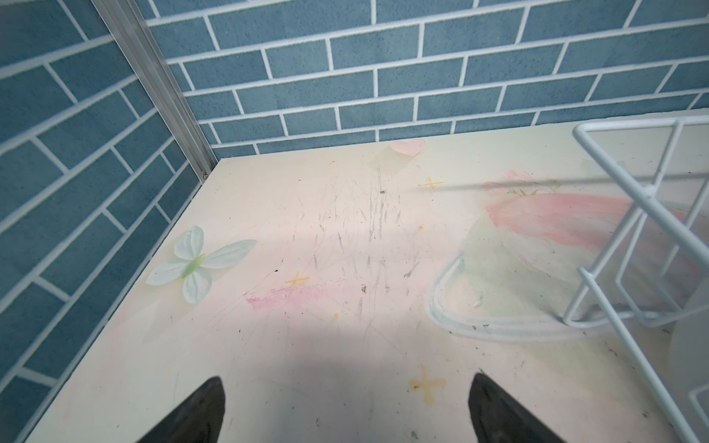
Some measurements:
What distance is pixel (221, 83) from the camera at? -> approximately 15.2 inches
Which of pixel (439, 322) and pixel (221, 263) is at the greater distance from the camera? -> pixel (221, 263)
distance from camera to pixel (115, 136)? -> approximately 12.5 inches
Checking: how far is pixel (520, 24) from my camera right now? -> approximately 12.4 inches
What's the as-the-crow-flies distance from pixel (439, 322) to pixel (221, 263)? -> approximately 9.0 inches
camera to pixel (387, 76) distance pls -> approximately 14.3 inches
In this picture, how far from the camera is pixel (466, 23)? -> approximately 12.5 inches
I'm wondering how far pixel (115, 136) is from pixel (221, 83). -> approximately 6.3 inches
